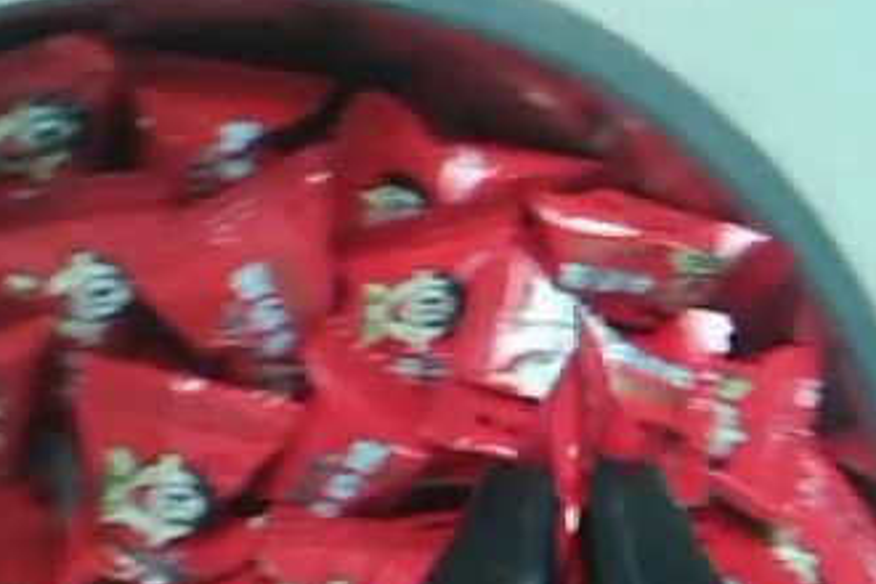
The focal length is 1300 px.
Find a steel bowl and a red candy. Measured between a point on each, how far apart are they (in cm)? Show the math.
Steel bowl: pixel (495, 57), depth: about 18.2 cm
Red candy: pixel (213, 115), depth: about 17.6 cm
Difference in the image plane: about 3.8 cm
Depth difference = 18.2 - 17.6 = 0.6 cm
Straight-line distance = sqrt(difference in the image plane^2 + depth difference^2) = sqrt(3.8^2 + 0.6^2) = 3.8 cm
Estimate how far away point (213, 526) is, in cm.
18.0
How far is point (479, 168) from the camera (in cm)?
19.3
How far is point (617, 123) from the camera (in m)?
0.191
